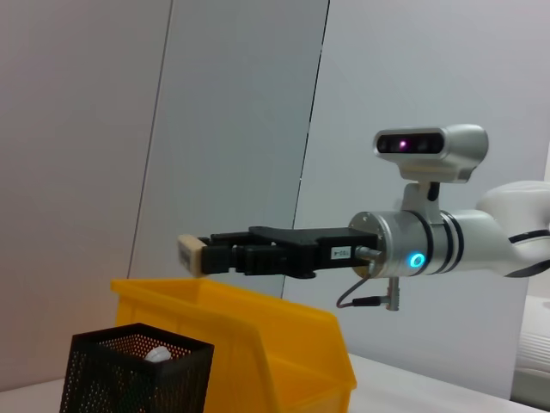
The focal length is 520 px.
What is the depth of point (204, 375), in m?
0.378
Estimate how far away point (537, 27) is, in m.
0.854
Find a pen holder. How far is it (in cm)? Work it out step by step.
Pixel: (109, 379)
Edges: (67, 368), (210, 368)
Apparent size = 210 − 67 = 143 px
Real size ≈ 9.6 cm
Depth = focal length × real size / apparent size = 520 × 9.6 / 143 = 34.9 cm
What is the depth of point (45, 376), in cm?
55.9
